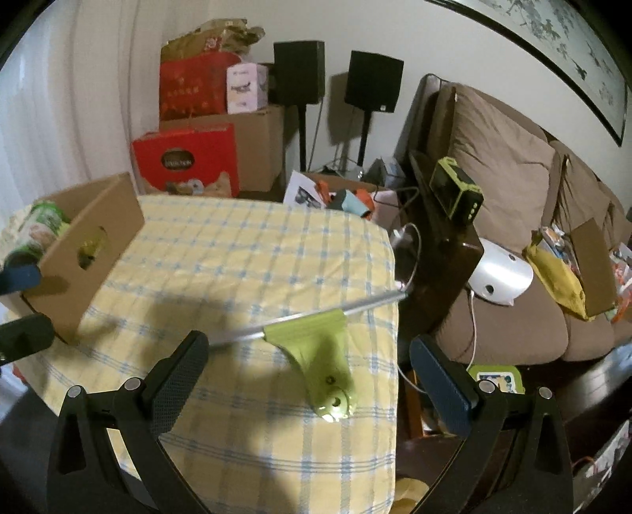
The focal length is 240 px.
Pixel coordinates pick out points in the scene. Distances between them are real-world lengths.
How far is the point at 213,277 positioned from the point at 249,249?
0.061 m

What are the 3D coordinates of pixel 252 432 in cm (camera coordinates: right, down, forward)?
(-4.5, 13.1, 15.1)

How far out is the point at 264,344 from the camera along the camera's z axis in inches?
8.28

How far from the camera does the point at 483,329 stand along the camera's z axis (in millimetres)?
444

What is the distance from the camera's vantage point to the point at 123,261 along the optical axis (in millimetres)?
267

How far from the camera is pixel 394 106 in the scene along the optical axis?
2.355 feet

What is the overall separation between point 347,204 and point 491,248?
1.356 feet

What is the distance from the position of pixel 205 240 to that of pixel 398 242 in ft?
1.409

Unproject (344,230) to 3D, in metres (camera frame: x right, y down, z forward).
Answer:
(0.049, -0.045, 0.338)

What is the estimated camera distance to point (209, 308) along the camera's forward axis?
232 millimetres

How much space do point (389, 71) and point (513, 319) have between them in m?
0.853

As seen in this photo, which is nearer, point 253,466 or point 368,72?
point 253,466

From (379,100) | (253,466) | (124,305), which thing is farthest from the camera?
(379,100)

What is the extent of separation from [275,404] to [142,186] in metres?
0.787

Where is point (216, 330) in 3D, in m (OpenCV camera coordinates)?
(-0.089, 0.065, 0.214)

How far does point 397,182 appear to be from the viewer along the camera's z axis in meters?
0.801

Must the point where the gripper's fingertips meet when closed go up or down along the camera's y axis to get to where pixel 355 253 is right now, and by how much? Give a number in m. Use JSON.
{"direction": "up", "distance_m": 0.048}

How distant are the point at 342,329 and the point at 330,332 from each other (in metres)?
0.012

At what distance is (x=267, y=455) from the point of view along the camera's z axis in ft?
0.451

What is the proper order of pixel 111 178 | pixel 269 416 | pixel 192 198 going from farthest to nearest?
pixel 192 198 → pixel 111 178 → pixel 269 416

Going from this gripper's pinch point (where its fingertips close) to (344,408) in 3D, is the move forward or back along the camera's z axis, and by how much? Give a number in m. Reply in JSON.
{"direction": "forward", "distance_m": 0.038}

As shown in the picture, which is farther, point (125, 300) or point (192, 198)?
point (192, 198)

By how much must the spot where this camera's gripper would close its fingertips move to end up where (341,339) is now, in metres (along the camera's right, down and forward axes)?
(0.025, 0.027, 0.065)

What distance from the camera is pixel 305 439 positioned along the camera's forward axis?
0.150 meters

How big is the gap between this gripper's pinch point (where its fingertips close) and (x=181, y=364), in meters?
0.072

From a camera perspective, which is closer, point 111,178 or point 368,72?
point 111,178

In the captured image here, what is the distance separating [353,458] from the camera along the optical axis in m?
0.138
